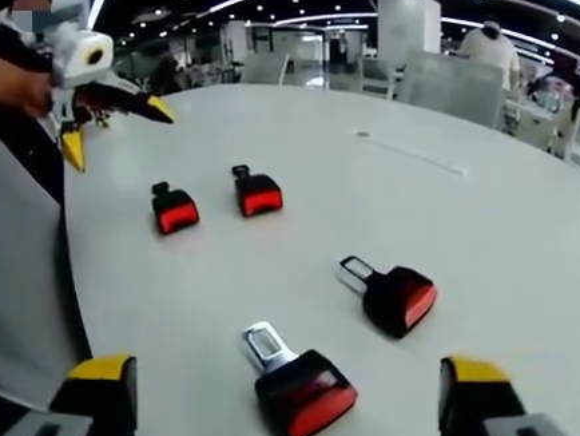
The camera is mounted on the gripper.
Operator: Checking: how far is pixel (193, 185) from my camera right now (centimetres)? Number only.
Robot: 41.9
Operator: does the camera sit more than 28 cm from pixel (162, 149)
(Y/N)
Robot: Y.
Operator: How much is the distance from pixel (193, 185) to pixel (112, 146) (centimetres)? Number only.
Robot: 47.4
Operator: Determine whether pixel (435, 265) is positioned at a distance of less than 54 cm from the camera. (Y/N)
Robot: Y.
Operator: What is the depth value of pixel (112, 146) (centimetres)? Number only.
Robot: 68.3
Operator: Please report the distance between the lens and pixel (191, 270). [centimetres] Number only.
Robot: 26.0
